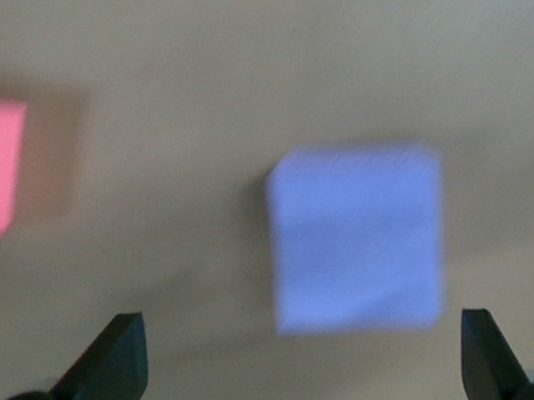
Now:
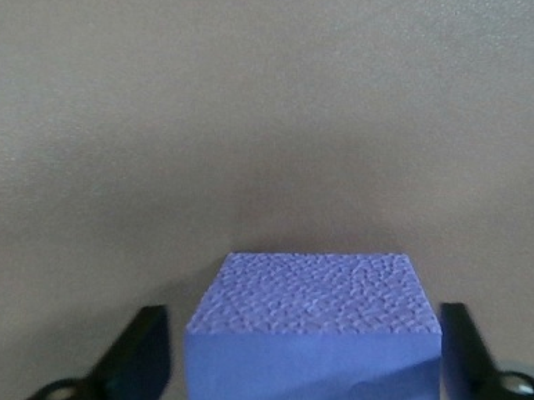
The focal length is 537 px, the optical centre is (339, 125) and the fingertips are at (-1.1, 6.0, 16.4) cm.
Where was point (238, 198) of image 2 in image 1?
[298, 110]
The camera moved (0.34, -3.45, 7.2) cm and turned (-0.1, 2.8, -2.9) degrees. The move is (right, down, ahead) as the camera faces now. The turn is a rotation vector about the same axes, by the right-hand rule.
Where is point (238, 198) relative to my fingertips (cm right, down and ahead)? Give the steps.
In image 1: (298, 110)
Lens distortion: small
Corrected for the turn = (298, 110) rotated by (0.1, -2.8, 2.9) degrees = (272, 106)
Disparity in y = 106 - 198 = -92 px
Pixels from centre = 106 - 125 = -19 px
Depth = (focal length * move down - pixels from centre * move ahead) / disparity = (537 * (-3.45) - (-19) * 7.2) / (-92) = (-1852.65 - (-136.8)) / (-92) = -1715.85 / (-92) = 18.7 cm
Right of the camera = (x - centre x) * depth / focal length = (238 - 339) * 18.7 / 537 = -3.5 cm
Down from the camera = (y - centre y) * depth / focal length = (198 - 125) * 18.7 / 537 = 2.5 cm
Offset = (right, down, depth) - fingertips = (-3.5, 2.5, 18.7) - (-1.1, 6.0, 16.4) = (-2.4, -3.5, 2.3) cm
Would the fingertips close on that exact spot? no
